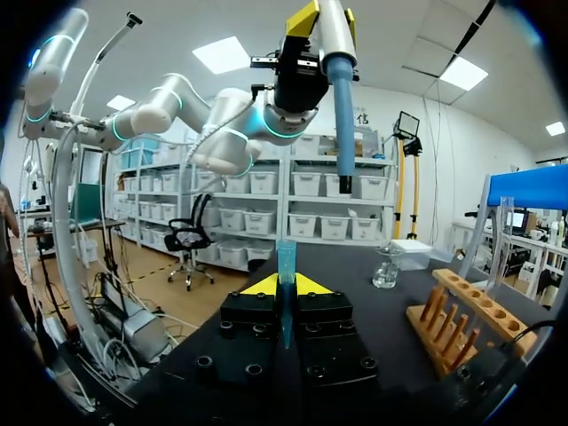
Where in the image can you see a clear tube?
(502, 240)

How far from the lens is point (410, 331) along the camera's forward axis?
0.192 metres

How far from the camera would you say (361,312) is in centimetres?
27.0

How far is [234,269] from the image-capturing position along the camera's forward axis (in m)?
2.216

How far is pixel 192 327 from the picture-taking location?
102.0 centimetres

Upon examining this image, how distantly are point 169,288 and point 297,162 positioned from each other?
6.611 ft

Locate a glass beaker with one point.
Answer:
(387,266)

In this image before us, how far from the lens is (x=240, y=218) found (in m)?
1.979

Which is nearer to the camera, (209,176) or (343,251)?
(343,251)

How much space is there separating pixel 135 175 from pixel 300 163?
312.4 centimetres

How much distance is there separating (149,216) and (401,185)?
339.3 cm

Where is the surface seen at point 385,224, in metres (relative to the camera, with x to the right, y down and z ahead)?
(1.187, 0.215, 2.050)

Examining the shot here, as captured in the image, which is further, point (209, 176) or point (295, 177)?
point (209, 176)

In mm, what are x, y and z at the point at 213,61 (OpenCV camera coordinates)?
(-928, -1819, 1680)

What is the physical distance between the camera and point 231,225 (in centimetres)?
202.7

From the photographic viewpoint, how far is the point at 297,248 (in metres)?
0.687

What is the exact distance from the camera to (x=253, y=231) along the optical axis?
194.1cm

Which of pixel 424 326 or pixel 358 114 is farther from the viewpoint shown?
pixel 358 114

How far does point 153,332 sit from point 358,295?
0.970 metres
